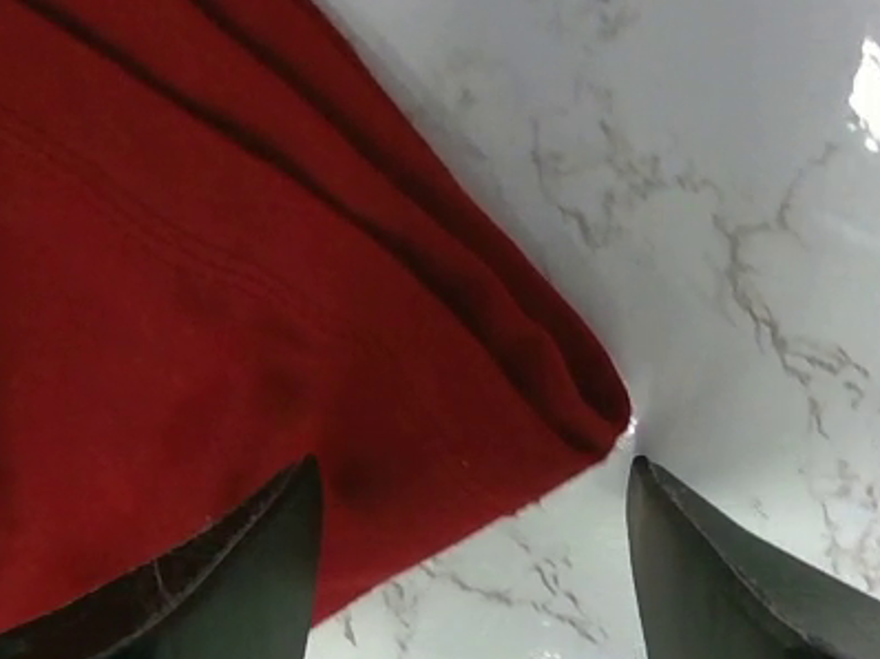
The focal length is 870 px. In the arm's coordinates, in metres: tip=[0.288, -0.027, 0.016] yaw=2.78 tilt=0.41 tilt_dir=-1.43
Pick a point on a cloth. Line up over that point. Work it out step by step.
Cloth: at (127, 253)
Spot straight below the gripper: (473, 485)
Offset right in the picture: about -0.054 m
Offset up in the picture: about 0.039 m
Picture right, in the arm's axes = (cos(yaw), sin(yaw)) = (cos(2.78), sin(2.78)) = (-0.935, 0.354)
Picture up, in the arm's axes = (-sin(yaw), cos(yaw)) = (-0.354, -0.935)
Move = offset right * picture right + offset up * picture up = -0.054 * (-0.935, 0.354) + 0.039 * (-0.354, -0.935) = (0.037, -0.056) m
Goal = tip + move = (0.288, -0.027) + (0.037, -0.056) = (0.325, -0.083) m
Distance to move = sqrt(0.037^2 + (-0.056)^2) = 0.067 m
Lined up already (within 0.02 m)? 0.067 >= 0.02, so no
